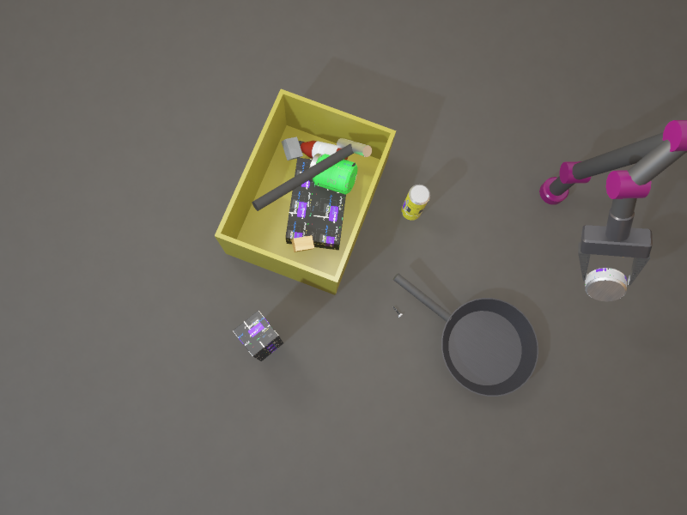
### Compute the depth of the box at [315, 212] in camera coordinates.
1) 144 cm
2) 211 cm
1

### Give the depth of the can at [416, 202] relative to the camera.
1) 226 cm
2) 139 cm
2

### How far do you reckon the spot at [263, 324] is from the block at [292, 148]?
1) 92 cm
2) 48 cm
3) 25 cm
2

### For this image, is the spot at [447, 420] less than 90 cm away from the camera?
1) No
2) Yes
1

### Answer this for the image: the spot at [89, 154] closer to the camera than the spot at [263, 324]?
1) No
2) Yes
1

### Along the viewing direction, how far away is the block at [292, 148]?
1) 147 cm
2) 52 cm
3) 88 cm
1

